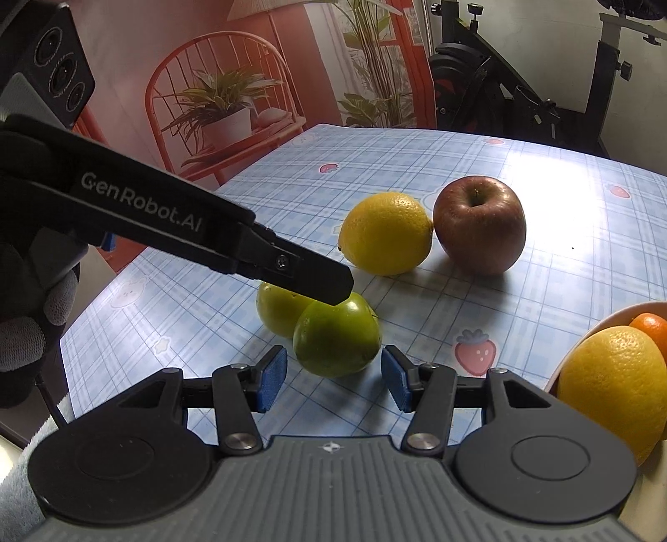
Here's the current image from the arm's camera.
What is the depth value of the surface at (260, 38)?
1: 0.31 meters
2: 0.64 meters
2
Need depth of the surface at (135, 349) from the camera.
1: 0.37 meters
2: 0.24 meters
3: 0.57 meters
2
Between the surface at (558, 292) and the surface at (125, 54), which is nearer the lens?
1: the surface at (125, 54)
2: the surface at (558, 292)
2
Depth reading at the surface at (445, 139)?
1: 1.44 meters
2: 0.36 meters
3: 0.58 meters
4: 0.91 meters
2
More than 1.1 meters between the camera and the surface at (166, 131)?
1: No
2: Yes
1
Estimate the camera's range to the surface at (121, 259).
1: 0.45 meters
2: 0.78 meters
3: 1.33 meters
2
